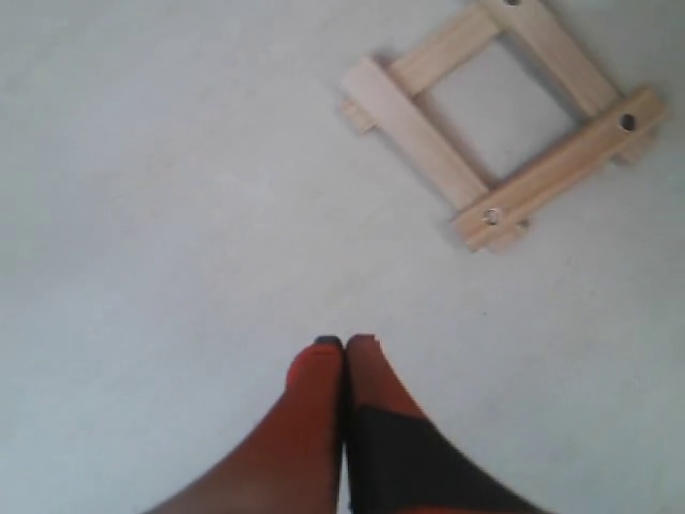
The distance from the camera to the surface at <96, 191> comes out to 25.3 centimetres.
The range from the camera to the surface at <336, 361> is 10.1 centimetres.
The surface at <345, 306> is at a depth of 25.6 centimetres.
